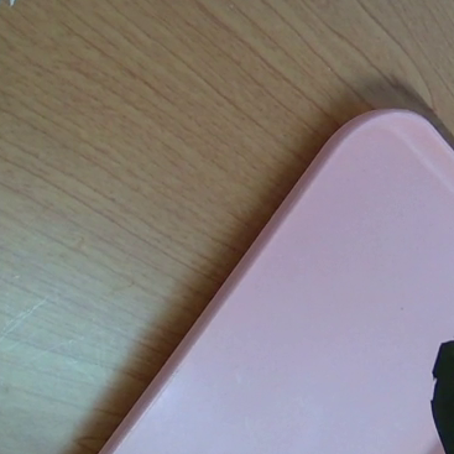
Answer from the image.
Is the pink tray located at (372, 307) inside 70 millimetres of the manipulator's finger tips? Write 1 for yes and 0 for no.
0
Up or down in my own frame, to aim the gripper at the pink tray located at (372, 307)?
down
